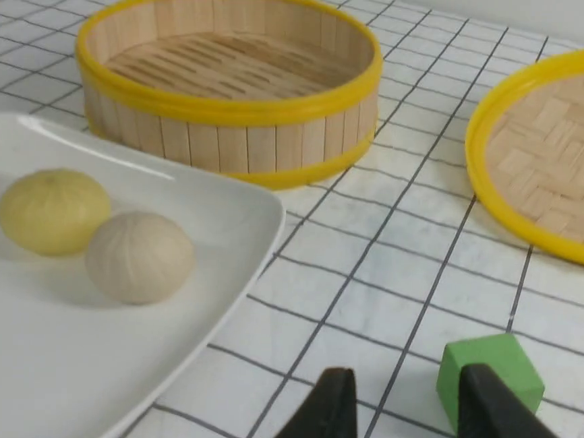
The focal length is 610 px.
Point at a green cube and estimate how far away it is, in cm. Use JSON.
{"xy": [495, 351], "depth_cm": 27.8}
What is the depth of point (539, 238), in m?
0.40
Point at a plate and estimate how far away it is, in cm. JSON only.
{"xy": [61, 359], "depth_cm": 28.9}
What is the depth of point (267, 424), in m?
0.28
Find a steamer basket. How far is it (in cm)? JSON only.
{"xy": [229, 81], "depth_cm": 49.2}
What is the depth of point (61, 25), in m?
0.61
